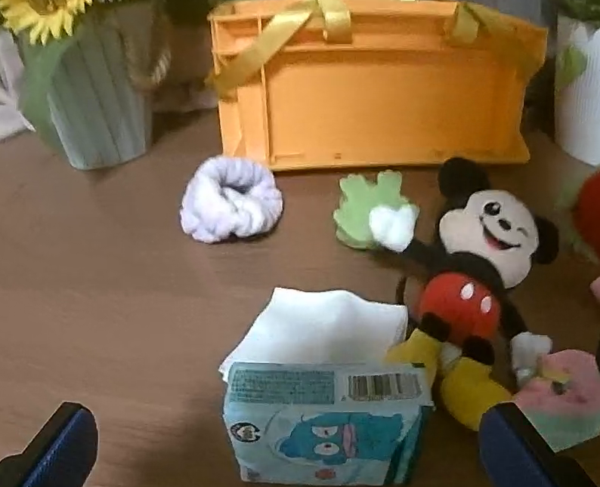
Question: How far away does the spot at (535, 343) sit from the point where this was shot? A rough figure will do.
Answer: In this image, the depth of the spot at (535, 343) is roughly 21 centimeters.

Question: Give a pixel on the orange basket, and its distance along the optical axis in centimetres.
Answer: (372, 93), 37 centimeters

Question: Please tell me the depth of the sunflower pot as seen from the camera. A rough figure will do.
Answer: Measured from the camera, the sunflower pot is 38 centimeters away.

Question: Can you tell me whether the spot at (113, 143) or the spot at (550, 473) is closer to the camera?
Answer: Measured from the camera, the closer of the spot at (113, 143) and the spot at (550, 473) is the spot at (550, 473).

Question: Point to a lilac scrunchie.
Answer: (230, 198)

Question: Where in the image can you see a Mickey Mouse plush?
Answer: (474, 281)

